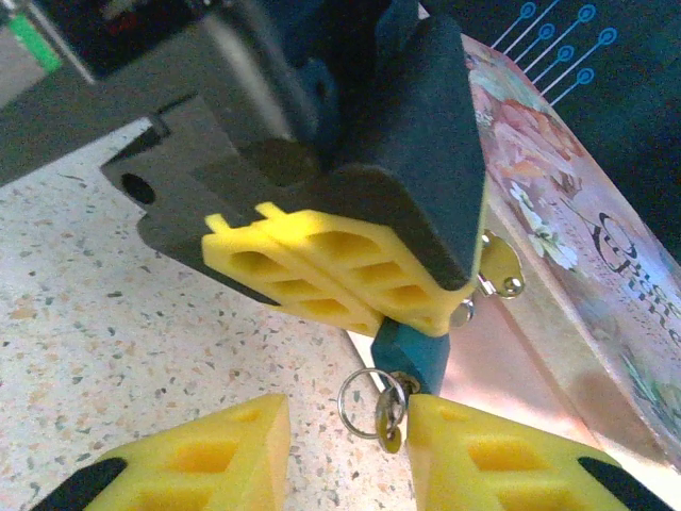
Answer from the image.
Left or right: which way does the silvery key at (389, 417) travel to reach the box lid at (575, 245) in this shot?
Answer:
Right
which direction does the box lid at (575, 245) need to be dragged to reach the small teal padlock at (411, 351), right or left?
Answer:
Left
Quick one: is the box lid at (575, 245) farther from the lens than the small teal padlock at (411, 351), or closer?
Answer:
Farther
